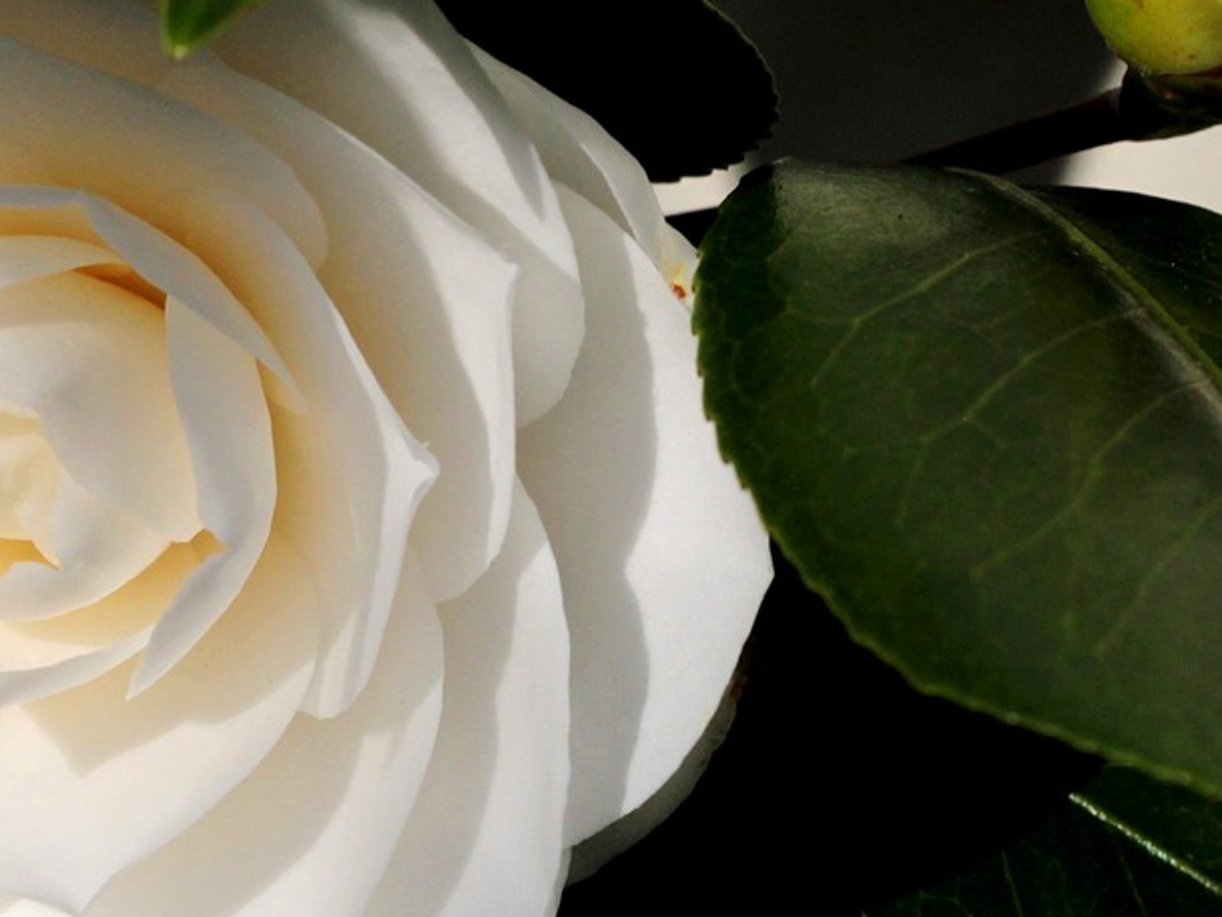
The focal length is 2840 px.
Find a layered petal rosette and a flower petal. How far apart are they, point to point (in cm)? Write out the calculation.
Layered petal rosette: at (5, 534), depth ≈ 17.3 cm
Flower petal: at (641, 534), depth ≈ 16.5 cm
Gap across the image ≈ 3.8 cm
Depth gap = 17.3 - 16.5 = 0.8 cm
Distance = √(gap across the image² + depth gap²) = √(3.8² + 0.8²) = 3.9 cm
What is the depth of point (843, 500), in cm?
15.8
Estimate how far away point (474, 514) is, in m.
0.159
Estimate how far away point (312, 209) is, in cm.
15.7
